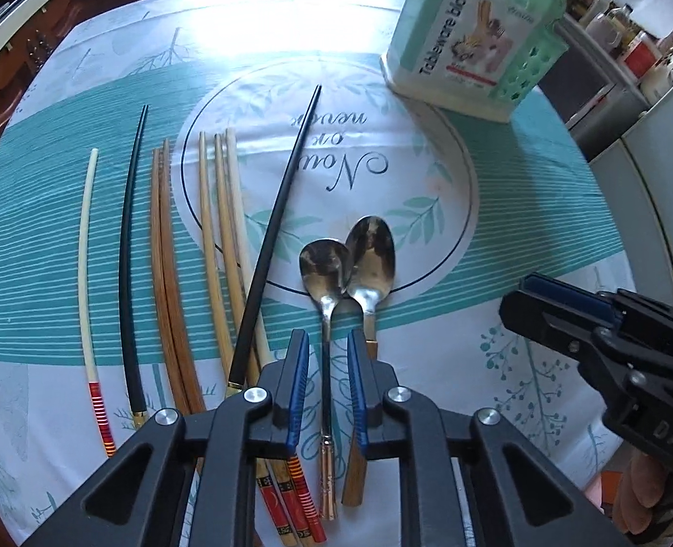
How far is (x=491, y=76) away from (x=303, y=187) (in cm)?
16.8

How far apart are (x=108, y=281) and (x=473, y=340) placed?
200 mm

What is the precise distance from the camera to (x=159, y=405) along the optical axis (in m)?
0.112

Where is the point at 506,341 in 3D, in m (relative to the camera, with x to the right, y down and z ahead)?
(0.103, 0.042, 0.154)

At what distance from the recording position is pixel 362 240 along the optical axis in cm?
14.5

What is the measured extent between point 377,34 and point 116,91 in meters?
0.251

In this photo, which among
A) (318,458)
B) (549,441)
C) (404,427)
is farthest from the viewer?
(549,441)

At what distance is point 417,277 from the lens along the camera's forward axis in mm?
154

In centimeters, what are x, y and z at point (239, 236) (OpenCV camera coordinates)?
(-4.8, -1.8, 14.1)

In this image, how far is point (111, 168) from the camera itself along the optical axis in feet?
0.450

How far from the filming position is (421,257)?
0.517 ft

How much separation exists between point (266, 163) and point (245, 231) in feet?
0.145

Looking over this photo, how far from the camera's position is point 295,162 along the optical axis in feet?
0.516

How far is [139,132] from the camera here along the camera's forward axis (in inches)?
5.76

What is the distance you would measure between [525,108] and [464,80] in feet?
0.445

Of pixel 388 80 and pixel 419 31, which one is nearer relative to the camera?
pixel 419 31

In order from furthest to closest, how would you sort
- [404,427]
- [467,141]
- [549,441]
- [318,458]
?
[467,141], [549,441], [318,458], [404,427]

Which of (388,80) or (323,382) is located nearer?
(323,382)

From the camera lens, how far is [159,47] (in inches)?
6.84

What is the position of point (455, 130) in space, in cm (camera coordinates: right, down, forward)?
(9.3, -10.9, 19.6)

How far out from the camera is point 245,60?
0.180m

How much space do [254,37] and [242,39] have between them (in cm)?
1.1

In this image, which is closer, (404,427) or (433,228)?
(404,427)
